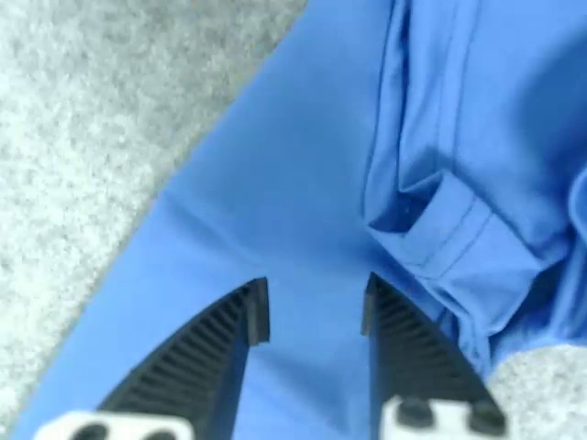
> Judging from the image, how far is pixel 471,179 from pixel 105,342 (cm)?
15.4
> I want to know how far pixel 208,219 is from the camera. Use cm.
15.1
> Between pixel 498,195 and pixel 105,342, what's closest to the camera?
pixel 498,195
> In this picture, how far from the camera is pixel 325,150 (cm)?
13.8
> How far apart are pixel 88,19 and pixel 488,237 in real space, point to point (cm)?
14.6
> I'd like the distance from the camera to pixel 488,237. Use cm.
13.2
